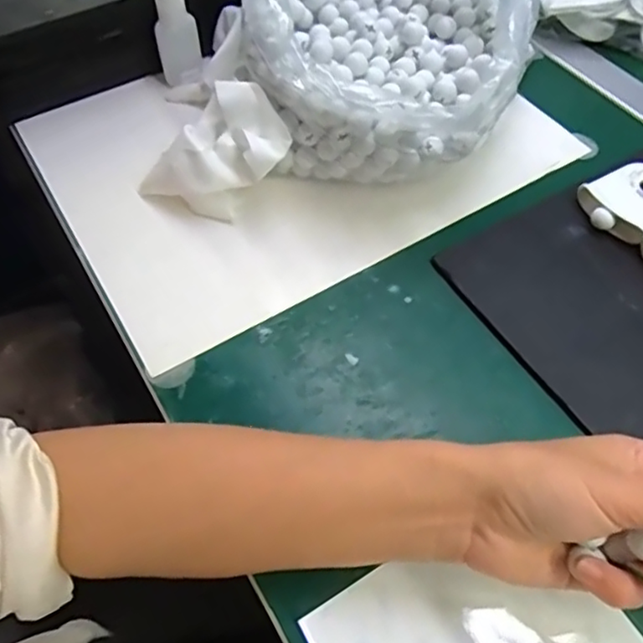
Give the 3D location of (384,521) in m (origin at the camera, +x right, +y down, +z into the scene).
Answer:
(0.028, 0.087, 0.273)

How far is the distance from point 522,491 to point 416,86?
0.921ft

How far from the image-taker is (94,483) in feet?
0.975

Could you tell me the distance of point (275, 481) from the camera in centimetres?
28.6

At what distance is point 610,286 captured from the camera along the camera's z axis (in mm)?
403

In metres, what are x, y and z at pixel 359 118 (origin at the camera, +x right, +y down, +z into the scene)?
(0.025, -0.131, 0.391)

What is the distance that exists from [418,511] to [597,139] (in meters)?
0.375

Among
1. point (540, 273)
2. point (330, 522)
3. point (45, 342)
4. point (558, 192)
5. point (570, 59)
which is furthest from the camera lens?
point (45, 342)

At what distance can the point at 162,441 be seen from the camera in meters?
0.306

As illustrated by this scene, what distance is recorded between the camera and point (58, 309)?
1.016 meters

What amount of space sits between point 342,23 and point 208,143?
14.3 cm

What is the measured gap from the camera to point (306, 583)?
30.8 centimetres

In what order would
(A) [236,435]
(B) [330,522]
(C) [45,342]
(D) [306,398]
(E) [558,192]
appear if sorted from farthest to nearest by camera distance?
(C) [45,342], (E) [558,192], (D) [306,398], (A) [236,435], (B) [330,522]

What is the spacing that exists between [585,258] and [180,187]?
0.929ft

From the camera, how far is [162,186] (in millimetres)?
434

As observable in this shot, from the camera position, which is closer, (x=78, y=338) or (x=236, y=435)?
(x=236, y=435)

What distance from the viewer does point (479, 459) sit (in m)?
0.265

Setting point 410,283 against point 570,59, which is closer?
point 410,283

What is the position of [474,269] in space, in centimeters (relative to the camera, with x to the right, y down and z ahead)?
(10.3, -3.5, 41.3)

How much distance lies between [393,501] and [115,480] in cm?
13.2

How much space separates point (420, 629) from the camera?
11.84 inches

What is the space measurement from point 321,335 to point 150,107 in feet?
0.872

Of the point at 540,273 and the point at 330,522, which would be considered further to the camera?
the point at 540,273
